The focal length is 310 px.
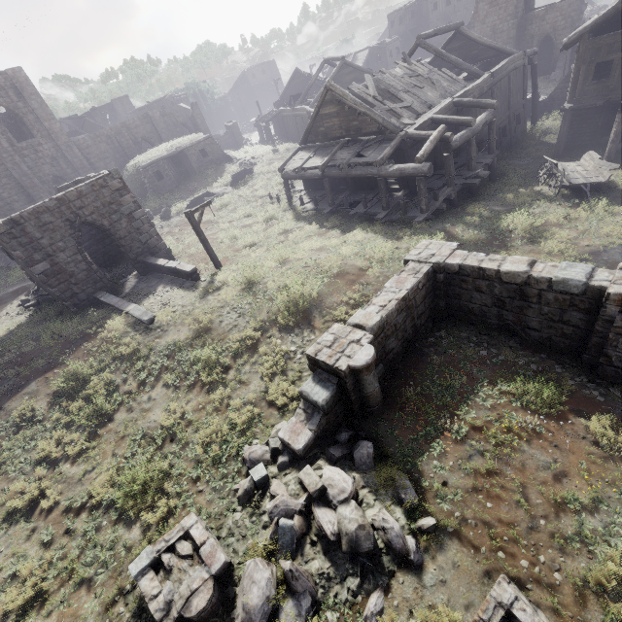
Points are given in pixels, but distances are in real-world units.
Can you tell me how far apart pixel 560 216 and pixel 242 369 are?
15405 mm

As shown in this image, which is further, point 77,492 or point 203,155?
point 203,155

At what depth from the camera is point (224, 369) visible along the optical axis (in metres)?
10.7

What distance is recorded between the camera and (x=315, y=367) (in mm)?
8055

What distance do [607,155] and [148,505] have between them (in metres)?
25.6

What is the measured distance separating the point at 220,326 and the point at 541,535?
421 inches

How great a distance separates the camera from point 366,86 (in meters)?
18.5

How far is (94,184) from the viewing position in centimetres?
1548

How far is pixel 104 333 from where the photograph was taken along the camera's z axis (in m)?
12.5

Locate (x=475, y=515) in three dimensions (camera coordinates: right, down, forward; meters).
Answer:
(3.20, 3.97, 6.04)

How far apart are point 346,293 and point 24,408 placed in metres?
12.2

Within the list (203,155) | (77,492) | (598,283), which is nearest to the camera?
(598,283)

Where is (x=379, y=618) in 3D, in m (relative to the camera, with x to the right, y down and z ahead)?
(1.11, 5.00, 5.06)

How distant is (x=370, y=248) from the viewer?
14.7 metres

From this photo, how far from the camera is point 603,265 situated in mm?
11109

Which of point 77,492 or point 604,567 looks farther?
point 77,492

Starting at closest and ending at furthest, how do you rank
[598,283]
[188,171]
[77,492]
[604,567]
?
[604,567] < [598,283] < [77,492] < [188,171]

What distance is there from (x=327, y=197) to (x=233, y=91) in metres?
73.2

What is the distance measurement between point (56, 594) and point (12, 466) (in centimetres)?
486

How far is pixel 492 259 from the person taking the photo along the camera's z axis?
882cm

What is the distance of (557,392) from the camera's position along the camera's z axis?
7.42 metres

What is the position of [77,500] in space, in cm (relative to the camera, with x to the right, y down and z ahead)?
(-601, 486, 800)

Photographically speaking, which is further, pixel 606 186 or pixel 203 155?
pixel 203 155
